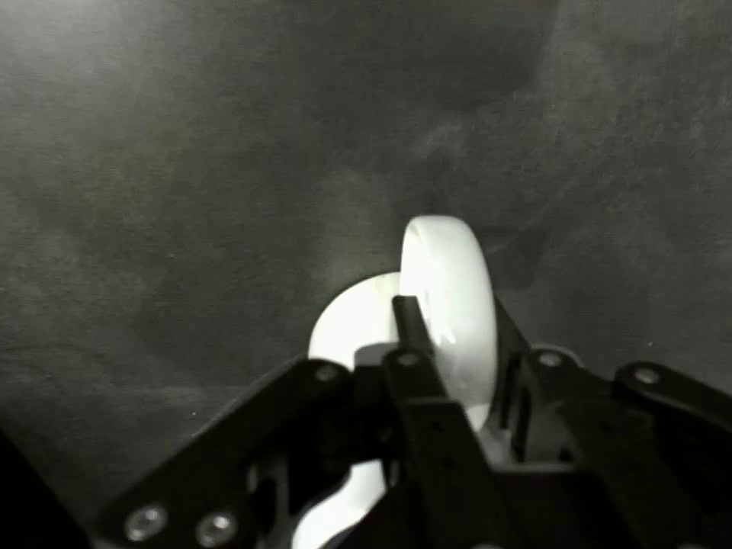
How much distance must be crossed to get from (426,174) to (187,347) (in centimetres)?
13.4

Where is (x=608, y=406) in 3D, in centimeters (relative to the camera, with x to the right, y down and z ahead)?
(4.4, 2.4, 10.4)

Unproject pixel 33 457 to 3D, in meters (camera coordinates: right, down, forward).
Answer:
(-0.183, 0.101, 0.302)

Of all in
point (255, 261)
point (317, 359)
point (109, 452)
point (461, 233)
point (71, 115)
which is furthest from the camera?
point (109, 452)

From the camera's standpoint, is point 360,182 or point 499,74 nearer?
point 499,74

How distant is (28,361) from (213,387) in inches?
3.42

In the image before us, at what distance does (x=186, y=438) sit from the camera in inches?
11.42

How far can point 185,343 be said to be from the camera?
0.251 metres

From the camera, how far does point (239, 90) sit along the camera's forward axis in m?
0.184

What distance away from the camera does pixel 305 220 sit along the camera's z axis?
0.699 ft

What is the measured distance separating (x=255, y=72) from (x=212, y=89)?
1.6 cm

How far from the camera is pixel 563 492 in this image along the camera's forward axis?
0.090 m

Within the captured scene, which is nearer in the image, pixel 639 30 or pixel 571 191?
pixel 639 30

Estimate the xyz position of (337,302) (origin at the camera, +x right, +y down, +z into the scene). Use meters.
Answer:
(-0.012, 0.011, 0.226)

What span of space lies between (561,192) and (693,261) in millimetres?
65

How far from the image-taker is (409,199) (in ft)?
0.678

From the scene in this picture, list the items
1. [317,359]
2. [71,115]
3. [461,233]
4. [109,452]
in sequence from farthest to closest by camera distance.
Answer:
1. [109,452]
2. [71,115]
3. [461,233]
4. [317,359]

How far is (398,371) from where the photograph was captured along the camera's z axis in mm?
121

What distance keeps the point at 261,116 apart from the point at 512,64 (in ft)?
0.273

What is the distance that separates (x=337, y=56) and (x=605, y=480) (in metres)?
0.144

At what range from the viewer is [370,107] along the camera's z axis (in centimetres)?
18.7

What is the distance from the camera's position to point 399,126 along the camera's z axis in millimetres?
190

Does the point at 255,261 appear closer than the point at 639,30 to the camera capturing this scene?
No
